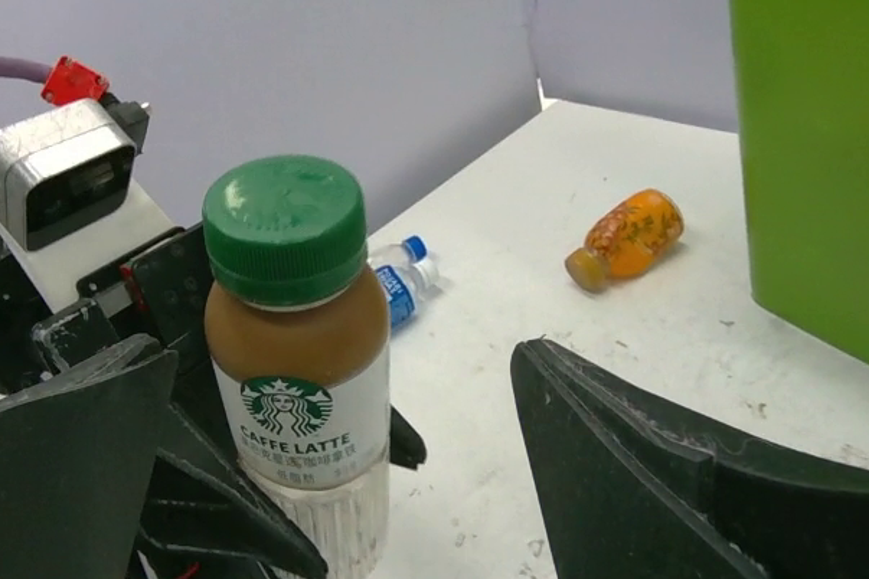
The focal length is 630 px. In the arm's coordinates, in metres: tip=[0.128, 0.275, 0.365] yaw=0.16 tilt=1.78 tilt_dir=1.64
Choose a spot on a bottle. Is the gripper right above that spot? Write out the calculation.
Bottle: at (296, 306)
Going straight down, the gripper lands: below the picture
Error right in the picture ≈ -0.008 m
Error up in the picture ≈ 0.008 m
Picture right, in the arm's axes = (cos(yaw), sin(yaw)) = (cos(0.16), sin(0.16)) = (0.987, 0.159)
Picture up, in the arm's axes = (-sin(yaw), cos(yaw)) = (-0.159, 0.987)
Move = error right * picture right + error up * picture up = -0.008 * (0.987, 0.159) + 0.008 * (-0.159, 0.987) = (-0.009, 0.007) m
New position = tip + move = (0.128, 0.275) + (-0.009, 0.007) = (0.119, 0.282) m
Length of the move = sqrt((-0.009)^2 + 0.007^2) = 0.011 m
Lined up (within 0.02 m)? 0.011 < 0.02, so yes
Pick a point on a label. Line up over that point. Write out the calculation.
Label: at (309, 428)
Going straight down, the gripper lands: below the picture
Error right in the picture ≈ -0.021 m
Error up in the picture ≈ 0.004 m
Picture right, in the arm's axes = (cos(yaw), sin(yaw)) = (cos(0.16), sin(0.16)) = (0.987, 0.159)
Picture up, in the arm's axes = (-sin(yaw), cos(yaw)) = (-0.159, 0.987)
Move = error right * picture right + error up * picture up = -0.021 * (0.987, 0.159) + 0.004 * (-0.159, 0.987) = (-0.021, 0.001) m
New position = tip + move = (0.128, 0.275) + (-0.021, 0.001) = (0.107, 0.276) m
Length of the move = sqrt((-0.021)^2 + 0.001^2) = 0.021 m
Lined up before the move (within 0.02 m)? 0.021 >= 0.02, so no
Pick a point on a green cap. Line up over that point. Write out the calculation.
Green cap: at (283, 212)
Going straight down, the gripper lands: below the picture
Error right in the picture ≈ -0.002 m
Error up in the picture ≈ 0.018 m
Picture right, in the arm's axes = (cos(yaw), sin(yaw)) = (cos(0.16), sin(0.16)) = (0.987, 0.159)
Picture up, in the arm's axes = (-sin(yaw), cos(yaw)) = (-0.159, 0.987)
Move = error right * picture right + error up * picture up = -0.002 * (0.987, 0.159) + 0.018 * (-0.159, 0.987) = (-0.005, 0.017) m
New position = tip + move = (0.128, 0.275) + (-0.005, 0.017) = (0.123, 0.292) m
Length of the move = sqrt((-0.005)^2 + 0.017^2) = 0.018 m
Lined up before the move (within 0.02 m)? 0.018 < 0.02, so yes
